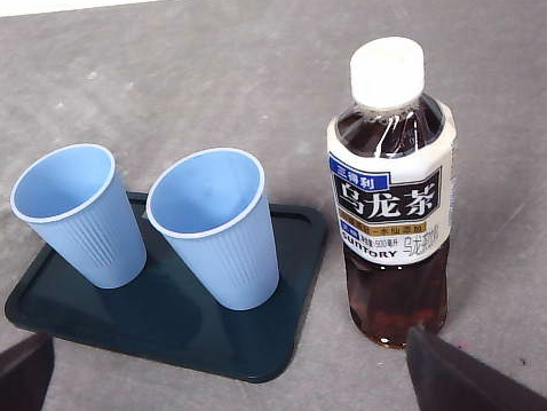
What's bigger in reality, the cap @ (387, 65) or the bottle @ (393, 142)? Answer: The bottle
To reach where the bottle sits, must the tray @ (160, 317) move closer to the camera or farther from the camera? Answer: Closer
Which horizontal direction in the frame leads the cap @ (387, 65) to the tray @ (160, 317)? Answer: Left
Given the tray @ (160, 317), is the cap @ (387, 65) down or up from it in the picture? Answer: Up
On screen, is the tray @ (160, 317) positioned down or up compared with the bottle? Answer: Down
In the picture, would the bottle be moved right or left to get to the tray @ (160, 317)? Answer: Left
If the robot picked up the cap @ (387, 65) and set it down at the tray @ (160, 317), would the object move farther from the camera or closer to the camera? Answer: Farther
